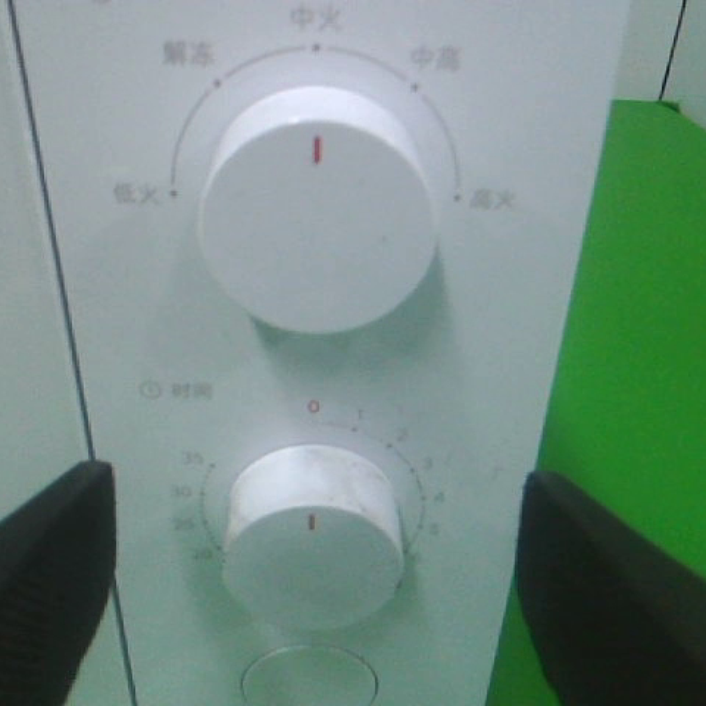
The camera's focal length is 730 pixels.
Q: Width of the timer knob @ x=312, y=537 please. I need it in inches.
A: 1.4 inches
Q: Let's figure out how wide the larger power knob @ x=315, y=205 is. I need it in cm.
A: 3.4 centimeters
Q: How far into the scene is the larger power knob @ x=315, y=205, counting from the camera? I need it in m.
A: 0.108 meters
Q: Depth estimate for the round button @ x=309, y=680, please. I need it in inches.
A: 7.5 inches
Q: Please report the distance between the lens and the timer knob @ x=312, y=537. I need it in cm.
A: 14.2 centimeters
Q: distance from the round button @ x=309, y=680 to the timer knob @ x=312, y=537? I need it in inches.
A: 2.7 inches
